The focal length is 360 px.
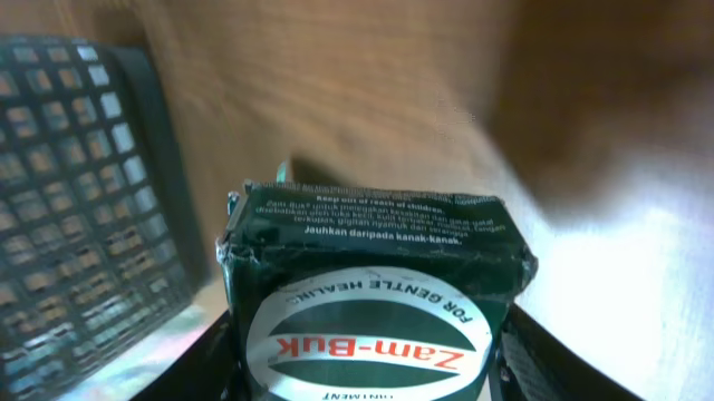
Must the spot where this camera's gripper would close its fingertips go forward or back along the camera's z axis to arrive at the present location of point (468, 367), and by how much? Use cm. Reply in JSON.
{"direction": "back", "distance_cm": 2.2}

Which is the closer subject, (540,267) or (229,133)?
(540,267)

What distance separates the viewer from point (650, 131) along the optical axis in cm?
9.9

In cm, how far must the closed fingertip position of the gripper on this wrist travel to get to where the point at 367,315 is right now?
3.0

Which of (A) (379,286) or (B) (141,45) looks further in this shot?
(B) (141,45)

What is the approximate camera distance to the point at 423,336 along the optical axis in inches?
2.73

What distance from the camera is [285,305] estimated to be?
67 mm

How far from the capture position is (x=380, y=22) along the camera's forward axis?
5.93 inches

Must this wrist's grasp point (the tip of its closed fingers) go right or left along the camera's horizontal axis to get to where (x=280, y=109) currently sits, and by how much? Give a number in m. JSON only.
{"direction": "left", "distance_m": 0.046}

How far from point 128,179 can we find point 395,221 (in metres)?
0.393

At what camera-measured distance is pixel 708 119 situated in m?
0.090

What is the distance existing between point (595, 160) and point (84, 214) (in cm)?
41.9

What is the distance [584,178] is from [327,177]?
13.8cm

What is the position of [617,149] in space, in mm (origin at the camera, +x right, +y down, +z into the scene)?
(78, -15, 106)

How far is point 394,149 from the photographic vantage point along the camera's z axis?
172 millimetres

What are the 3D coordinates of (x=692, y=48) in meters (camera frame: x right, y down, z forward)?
(0.083, -0.037, 0.088)

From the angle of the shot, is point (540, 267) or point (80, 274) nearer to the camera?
point (540, 267)

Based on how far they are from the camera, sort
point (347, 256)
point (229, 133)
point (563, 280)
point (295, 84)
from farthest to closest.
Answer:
1. point (229, 133)
2. point (295, 84)
3. point (563, 280)
4. point (347, 256)

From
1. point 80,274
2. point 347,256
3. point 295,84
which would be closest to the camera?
point 347,256

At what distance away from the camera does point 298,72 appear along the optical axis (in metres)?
0.203

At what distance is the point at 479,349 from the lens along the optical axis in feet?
0.235

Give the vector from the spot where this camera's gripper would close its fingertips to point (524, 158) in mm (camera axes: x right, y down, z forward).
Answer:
(61, -49, 33)

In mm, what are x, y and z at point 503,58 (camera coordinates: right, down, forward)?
(50, -47, 120)

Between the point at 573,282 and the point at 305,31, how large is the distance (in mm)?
167

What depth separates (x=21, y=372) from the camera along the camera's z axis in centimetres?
35.5

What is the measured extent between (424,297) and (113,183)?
397 mm

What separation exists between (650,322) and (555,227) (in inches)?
1.61
